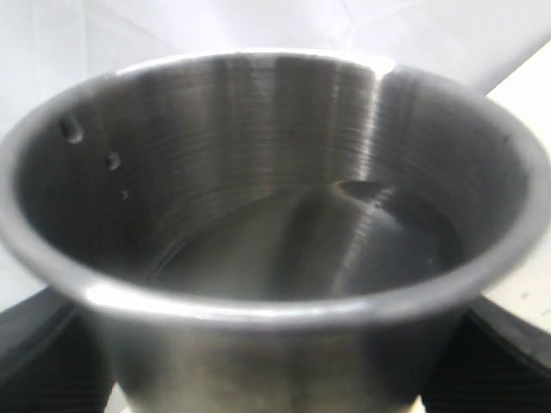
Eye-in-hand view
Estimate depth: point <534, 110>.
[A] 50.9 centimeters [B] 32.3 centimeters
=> A
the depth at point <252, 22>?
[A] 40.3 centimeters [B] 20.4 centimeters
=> A
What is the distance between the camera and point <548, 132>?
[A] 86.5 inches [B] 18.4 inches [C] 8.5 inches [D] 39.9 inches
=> B
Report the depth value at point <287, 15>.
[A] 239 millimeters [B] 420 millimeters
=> B
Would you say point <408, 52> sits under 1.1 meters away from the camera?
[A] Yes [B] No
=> A
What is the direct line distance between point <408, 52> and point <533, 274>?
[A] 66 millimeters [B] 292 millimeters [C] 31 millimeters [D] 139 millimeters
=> B
